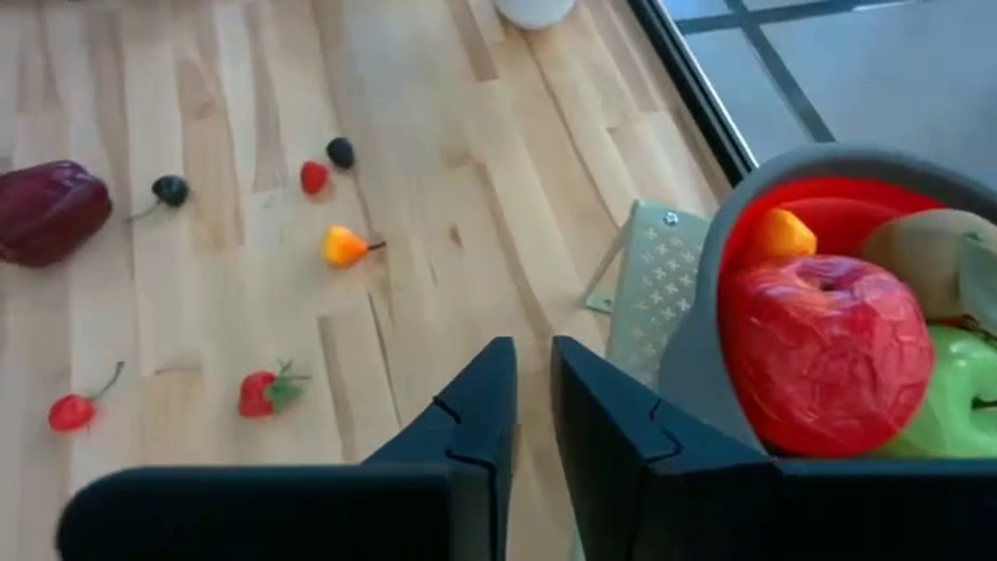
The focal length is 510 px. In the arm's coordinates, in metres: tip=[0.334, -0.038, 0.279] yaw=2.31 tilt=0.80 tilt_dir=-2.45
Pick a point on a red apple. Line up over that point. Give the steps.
Red apple: pixel (829, 356)
Going straight down, the gripper lands at: (493, 470)
Error right in the image ≈ 0.107 m
Error up in the image ≈ 0.019 m
Image right, in the arm's axes = (cos(yaw), sin(yaw)) = (cos(2.31), sin(2.31)) = (-0.674, 0.739)
Image up, in the arm's axes = (-sin(yaw), cos(yaw)) = (-0.739, -0.674)
Move = error right × image right + error up × image up = 0.107 × (-0.674, 0.739) + 0.019 × (-0.739, -0.674) = (-0.086, 0.066) m
Target = tip + move = (0.334, -0.038) + (-0.086, 0.066) = (0.248, 0.028) m
Distance to move = √((-0.086)² + 0.066²) = 0.108 m
Lined up already (within 0.02 m)? 0.108 ≥ 0.02, so no
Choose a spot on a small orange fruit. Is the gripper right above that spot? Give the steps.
Small orange fruit: pixel (781, 240)
Going straight down, the gripper lands at: (493, 470)
Error right in the image ≈ 0.124 m
Error up in the image ≈ 0.084 m
Image right, in the arm's axes = (cos(yaw), sin(yaw)) = (cos(2.31), sin(2.31)) = (-0.674, 0.739)
Image up, in the arm's axes = (-sin(yaw), cos(yaw)) = (-0.739, -0.674)
Move = error right × image right + error up × image up = 0.124 × (-0.674, 0.739) + 0.084 × (-0.739, -0.674) = (-0.146, 0.035) m
Target = tip + move = (0.334, -0.038) + (-0.146, 0.035) = (0.188, -0.003) m
Distance to move = √((-0.146)² + 0.035²) = 0.150 m
Lined up (within 0.02 m)? 0.150 ≥ 0.02, so no
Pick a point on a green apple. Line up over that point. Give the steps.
Green apple: pixel (951, 430)
Going straight down, the gripper lands at: (493, 470)
Error right in the image ≈ 0.176 m
Error up in the image ≈ 0.001 m
Image right, in the arm's axes = (cos(yaw), sin(yaw)) = (cos(2.31), sin(2.31)) = (-0.674, 0.739)
Image up, in the arm's axes = (-sin(yaw), cos(yaw)) = (-0.739, -0.674)
Move = error right × image right + error up × image up = 0.176 × (-0.674, 0.739) + 0.001 × (-0.739, -0.674) = (-0.119, 0.129) m
Target = tip + move = (0.334, -0.038) + (-0.119, 0.129) = (0.215, 0.091) m
Distance to move = √((-0.119)² + 0.129²) = 0.176 m
Lined up already (within 0.02 m)? 0.176 ≥ 0.02, so no
